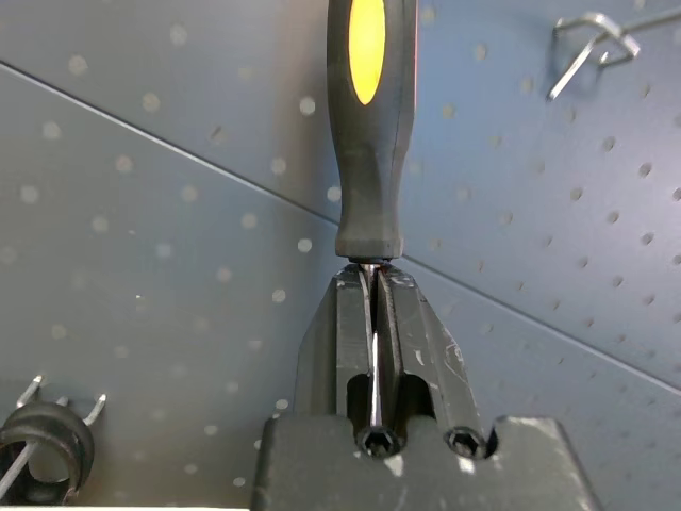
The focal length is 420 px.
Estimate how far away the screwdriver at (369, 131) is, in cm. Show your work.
Real size ≈ 2.1 cm
Edge pixels: (332, 131), (411, 132)
Size in pixels = √((411 − 332)² + (132 − 131)²) = 79 px
Distance = focal length × real size / size in pixels = 420 × 2.1 / 79 = 11.2 cm
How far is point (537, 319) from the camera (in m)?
0.20
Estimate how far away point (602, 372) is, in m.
0.22
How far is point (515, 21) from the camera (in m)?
0.16
